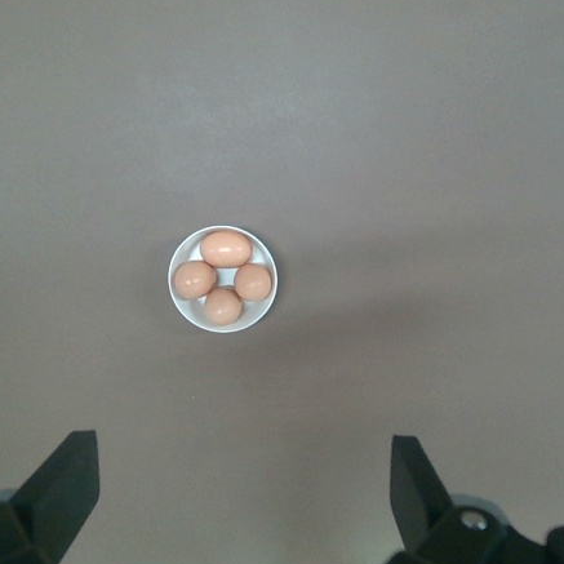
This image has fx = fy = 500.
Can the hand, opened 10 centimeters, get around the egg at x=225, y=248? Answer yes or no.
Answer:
Yes
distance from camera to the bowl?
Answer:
56.0 centimeters
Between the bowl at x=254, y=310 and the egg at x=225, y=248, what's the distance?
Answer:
7.7 centimeters
